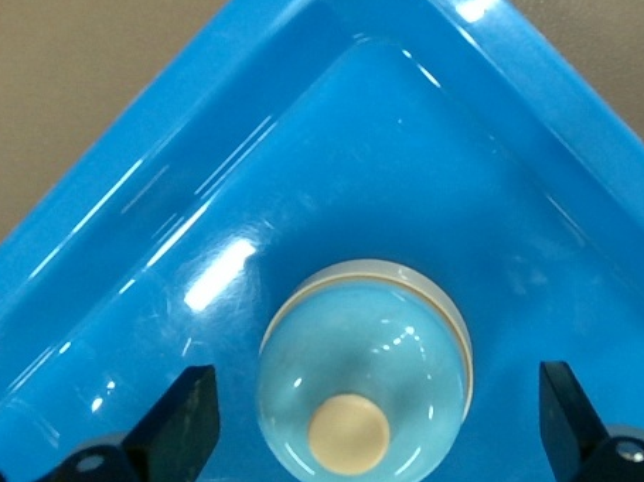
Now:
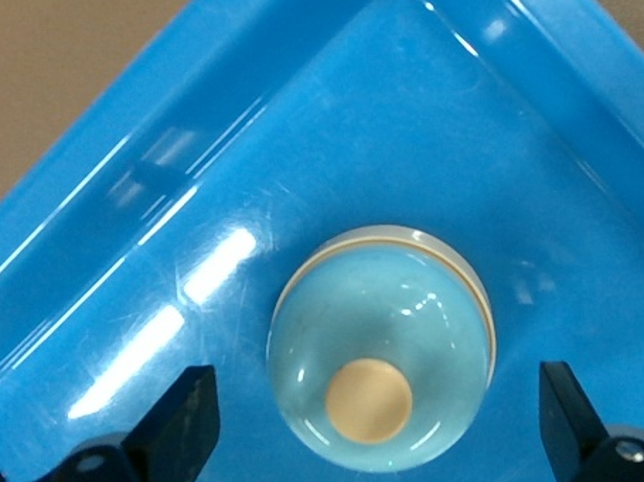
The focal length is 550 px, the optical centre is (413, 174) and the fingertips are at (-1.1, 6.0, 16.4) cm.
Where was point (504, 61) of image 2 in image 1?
[476, 103]
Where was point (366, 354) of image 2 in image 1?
[346, 389]
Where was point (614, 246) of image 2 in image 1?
[583, 271]
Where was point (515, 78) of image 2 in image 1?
[487, 119]
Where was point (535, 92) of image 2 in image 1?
[506, 133]
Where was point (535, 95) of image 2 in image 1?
[506, 135]
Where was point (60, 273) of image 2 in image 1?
[69, 298]
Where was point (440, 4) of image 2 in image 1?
[416, 52]
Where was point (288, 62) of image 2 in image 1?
[272, 106]
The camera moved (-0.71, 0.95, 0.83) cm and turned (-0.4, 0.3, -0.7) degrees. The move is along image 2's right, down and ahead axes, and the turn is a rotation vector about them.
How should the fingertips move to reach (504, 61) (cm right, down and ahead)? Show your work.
Same point in image 1: (476, 103)
Lens distortion: small
Without the rotation = (476, 103) rotated by (0.4, -0.3, 0.7) degrees = (474, 100)
Parallax in y = 100 − 61 = 39 px
Pixels from centre = 100 − 174 = -74 px
Depth = (focal length × move down − pixels from centre × move ahead) / parallax = (550 × 0.95 − (-74) × 0.83) / 39 = (522.5 − (-61.42)) / 39 = 583.92 / 39 = 15.0 cm
Right of the camera = (x − centre x) × depth / focal length = (504 − 413) × 15.0 / 550 = 2.5 cm
Down from the camera = (y − centre y) × depth / focal length = (61 − 174) × 15.0 / 550 = -3.1 cm
From the fingertips = (right, down, depth) − fingertips = (2.5, -3.1, 15.0) − (-1.1, 6.0, 16.4) = (3.6, -9.1, -1.4) cm
If I closed now, would that point be between the fingertips? no
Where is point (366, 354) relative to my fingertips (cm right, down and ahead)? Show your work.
Same point in image 1: (346, 389)
Lens distortion: small
Without the rotation = (346, 389) rotated by (0.4, -0.3, 0.7) degrees = (341, 384)
Parallax in y = 384 − 354 = 30 px
Pixels from centre = 384 − 174 = 210 px
Depth = (focal length × move down − pixels from centre × move ahead) / parallax = (550 × 0.95 − 210 × 0.83) / 30 = (522.5 − 174.3) / 30 = 348.2 / 30 = 11.6 cm
Right of the camera = (x − centre x) × depth / focal length = (366 − 413) × 11.6 / 550 = -1.0 cm
Down from the camera = (y − centre y) × depth / focal length = (354 − 174) × 11.6 / 550 = 3.8 cm
From the fingertips = (right, down, depth) − fingertips = (-1.0, 3.8, 11.6) − (-1.1, 6.0, 16.4) = (0.1, -2.2, -4.8) cm
If I closed now, would that point be between the fingertips? no
